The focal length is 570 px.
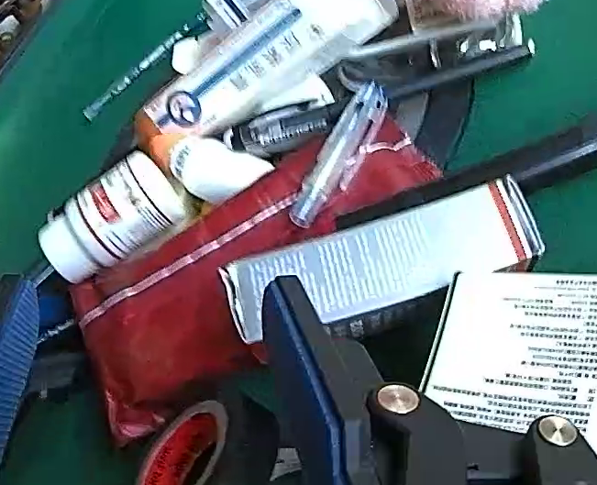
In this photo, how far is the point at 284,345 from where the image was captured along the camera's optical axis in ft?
0.35

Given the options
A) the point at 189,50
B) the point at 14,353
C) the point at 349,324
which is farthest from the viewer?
the point at 189,50

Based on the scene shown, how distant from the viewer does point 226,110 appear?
0.26 metres

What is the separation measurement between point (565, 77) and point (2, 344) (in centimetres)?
22.7

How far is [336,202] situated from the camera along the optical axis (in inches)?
8.20

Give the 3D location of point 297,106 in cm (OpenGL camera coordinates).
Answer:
(0.0, 5.8, -24.0)

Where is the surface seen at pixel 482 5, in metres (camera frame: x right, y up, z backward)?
(0.076, 0.086, -0.199)

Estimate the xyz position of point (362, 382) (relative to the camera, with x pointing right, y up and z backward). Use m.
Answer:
(0.011, -0.023, -0.092)

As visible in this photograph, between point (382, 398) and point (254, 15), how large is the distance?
0.22 m

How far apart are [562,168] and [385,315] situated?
0.273 ft

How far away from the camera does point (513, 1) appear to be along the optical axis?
0.643 ft

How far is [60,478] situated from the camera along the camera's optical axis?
22.0cm

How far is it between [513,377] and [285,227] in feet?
0.36

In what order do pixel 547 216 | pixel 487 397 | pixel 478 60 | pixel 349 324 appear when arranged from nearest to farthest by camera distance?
pixel 487 397 → pixel 349 324 → pixel 547 216 → pixel 478 60

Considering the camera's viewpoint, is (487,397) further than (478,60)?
No

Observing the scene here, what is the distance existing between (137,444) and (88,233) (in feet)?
0.31

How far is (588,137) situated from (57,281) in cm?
24.2

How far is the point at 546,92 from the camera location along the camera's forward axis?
218 mm

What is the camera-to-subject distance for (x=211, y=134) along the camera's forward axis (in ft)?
0.89

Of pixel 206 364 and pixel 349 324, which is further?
pixel 206 364

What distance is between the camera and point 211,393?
0.20 meters

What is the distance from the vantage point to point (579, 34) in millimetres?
223

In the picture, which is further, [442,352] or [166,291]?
[166,291]
